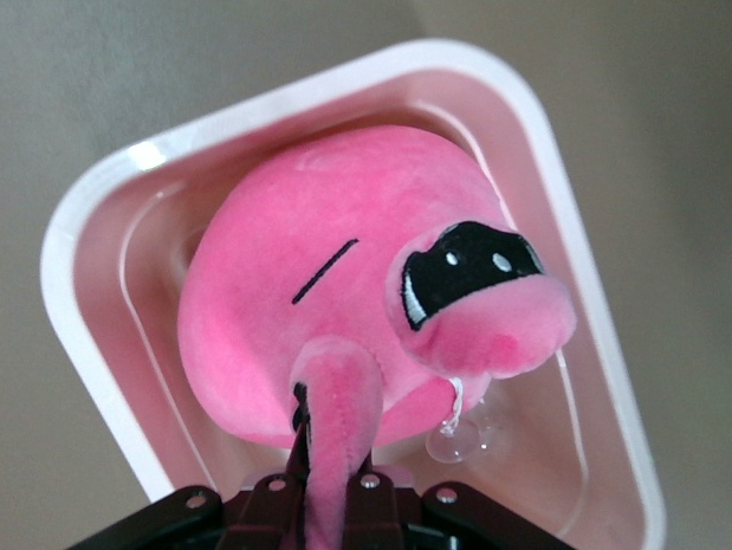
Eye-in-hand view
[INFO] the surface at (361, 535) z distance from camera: 90 millimeters
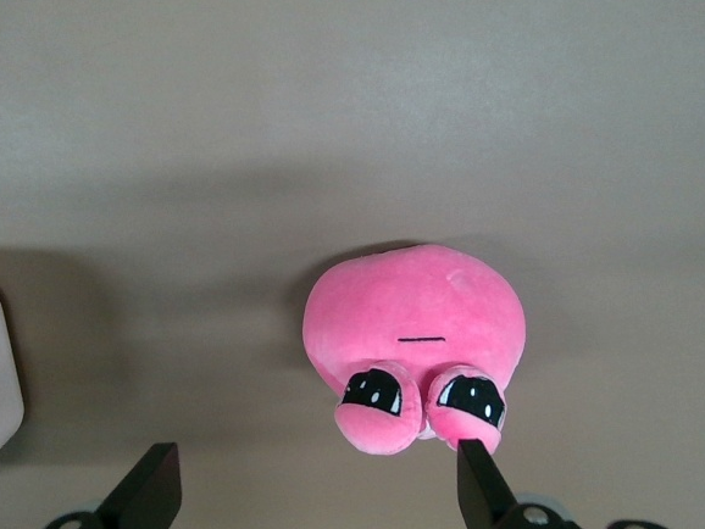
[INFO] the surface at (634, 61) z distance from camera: 415 millimeters
